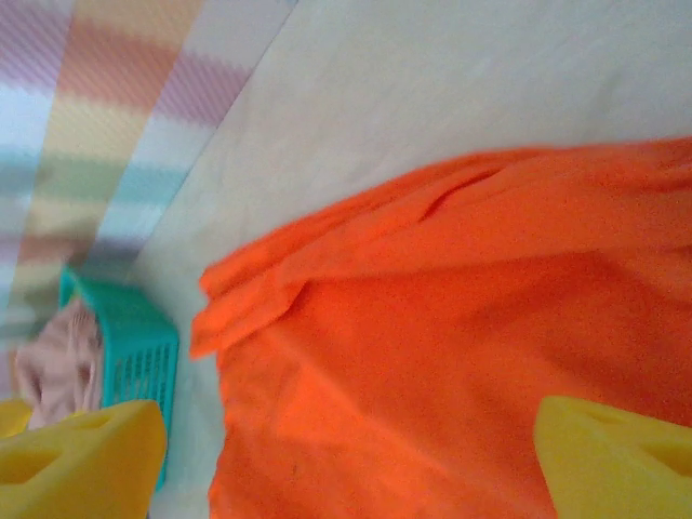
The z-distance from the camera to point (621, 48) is 208 mm.
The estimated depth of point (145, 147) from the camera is 491 mm.
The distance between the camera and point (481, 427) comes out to 226 mm.
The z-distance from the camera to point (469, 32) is 265 mm.
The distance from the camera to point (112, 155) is 486 mm.
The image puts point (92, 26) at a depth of 347 mm.
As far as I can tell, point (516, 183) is 190 mm from the camera.
